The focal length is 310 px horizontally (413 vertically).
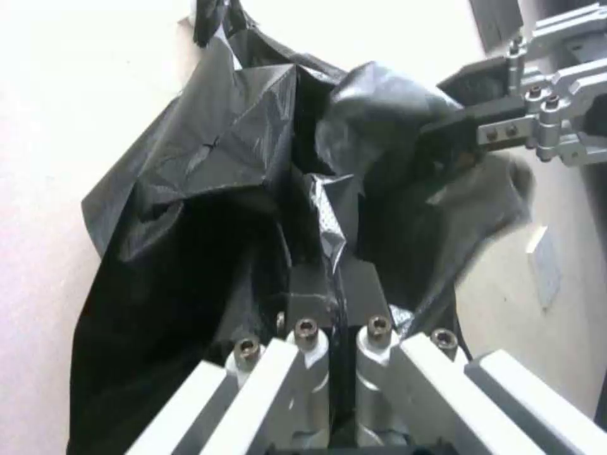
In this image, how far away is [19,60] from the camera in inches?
8.17

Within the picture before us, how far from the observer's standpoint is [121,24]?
0.242 metres

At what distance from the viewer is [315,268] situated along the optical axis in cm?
9.6

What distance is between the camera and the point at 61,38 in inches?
8.69

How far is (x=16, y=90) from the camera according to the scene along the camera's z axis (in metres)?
0.205

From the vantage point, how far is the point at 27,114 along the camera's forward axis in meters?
0.208

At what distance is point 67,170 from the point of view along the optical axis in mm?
220
